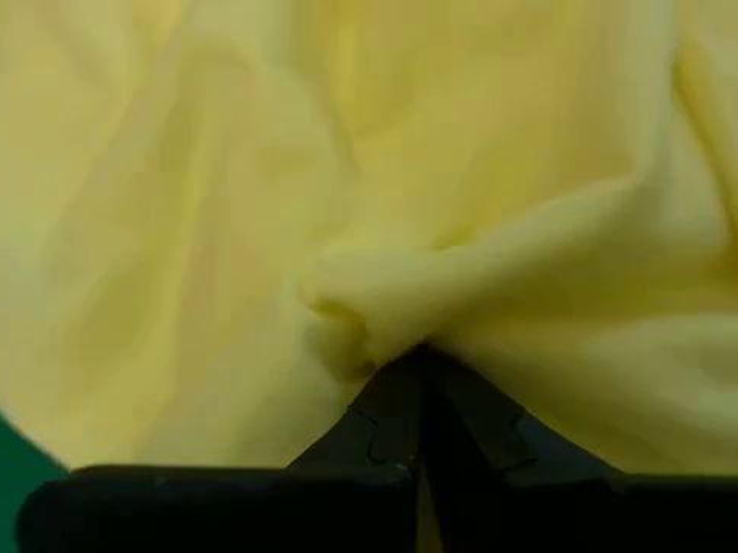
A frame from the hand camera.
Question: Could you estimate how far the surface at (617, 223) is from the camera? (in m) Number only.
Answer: 0.090

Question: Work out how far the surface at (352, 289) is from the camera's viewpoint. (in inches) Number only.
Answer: 3.9

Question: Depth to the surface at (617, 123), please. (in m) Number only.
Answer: 0.090

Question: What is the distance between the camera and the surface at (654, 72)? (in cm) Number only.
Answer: 8.8

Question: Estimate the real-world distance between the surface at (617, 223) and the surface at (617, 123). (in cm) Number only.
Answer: 1.8

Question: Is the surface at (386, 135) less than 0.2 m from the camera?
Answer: yes

